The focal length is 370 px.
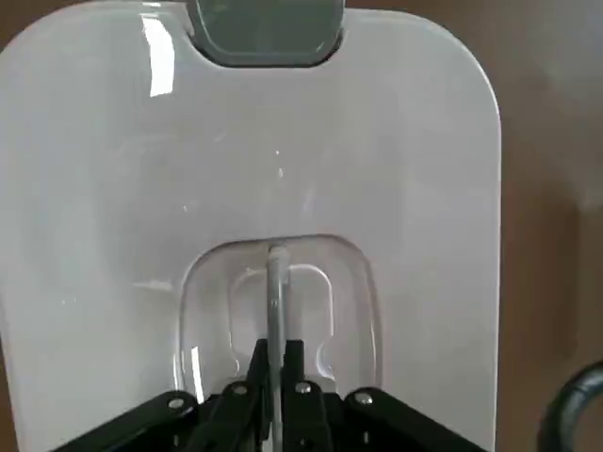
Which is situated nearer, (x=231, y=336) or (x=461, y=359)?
(x=231, y=336)

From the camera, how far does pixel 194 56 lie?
0.480ft

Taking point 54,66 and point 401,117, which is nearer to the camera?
point 54,66

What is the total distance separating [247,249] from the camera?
0.163 metres

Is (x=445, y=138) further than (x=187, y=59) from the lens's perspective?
Yes

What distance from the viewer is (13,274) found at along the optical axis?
0.144 meters

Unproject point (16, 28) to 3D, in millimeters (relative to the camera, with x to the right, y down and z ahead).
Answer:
(-106, -74, 135)

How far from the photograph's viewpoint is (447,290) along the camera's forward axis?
186 mm

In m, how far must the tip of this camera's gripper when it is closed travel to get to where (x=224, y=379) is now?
0.034

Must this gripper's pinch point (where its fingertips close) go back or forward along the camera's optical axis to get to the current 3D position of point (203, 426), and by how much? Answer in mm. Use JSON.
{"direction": "back", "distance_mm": 70}

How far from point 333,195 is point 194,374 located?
0.339ft

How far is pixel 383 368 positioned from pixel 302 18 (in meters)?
0.168

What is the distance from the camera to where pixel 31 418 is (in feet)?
0.500

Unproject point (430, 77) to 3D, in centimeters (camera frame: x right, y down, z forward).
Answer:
(5.9, -7.0, 16.8)

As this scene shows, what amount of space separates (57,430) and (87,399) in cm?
1.8

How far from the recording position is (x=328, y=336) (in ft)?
0.577

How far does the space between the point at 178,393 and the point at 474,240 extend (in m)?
0.152

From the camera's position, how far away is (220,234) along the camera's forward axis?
6.24 inches

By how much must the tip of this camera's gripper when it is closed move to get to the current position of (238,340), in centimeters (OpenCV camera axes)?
(-2.1, -0.3, 1.2)

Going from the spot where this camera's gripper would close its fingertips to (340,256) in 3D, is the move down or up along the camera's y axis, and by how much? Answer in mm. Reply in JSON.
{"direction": "up", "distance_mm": 41}

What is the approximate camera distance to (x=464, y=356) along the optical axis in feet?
0.635

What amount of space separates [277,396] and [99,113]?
0.423 ft

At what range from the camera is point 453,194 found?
0.179 meters

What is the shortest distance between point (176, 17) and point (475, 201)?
158 millimetres

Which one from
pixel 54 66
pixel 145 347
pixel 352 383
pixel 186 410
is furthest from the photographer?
pixel 352 383

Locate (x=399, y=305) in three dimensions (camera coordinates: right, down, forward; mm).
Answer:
(48, 39, 181)

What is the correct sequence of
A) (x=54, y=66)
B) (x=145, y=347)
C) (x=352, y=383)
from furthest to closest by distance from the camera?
(x=352, y=383) → (x=145, y=347) → (x=54, y=66)
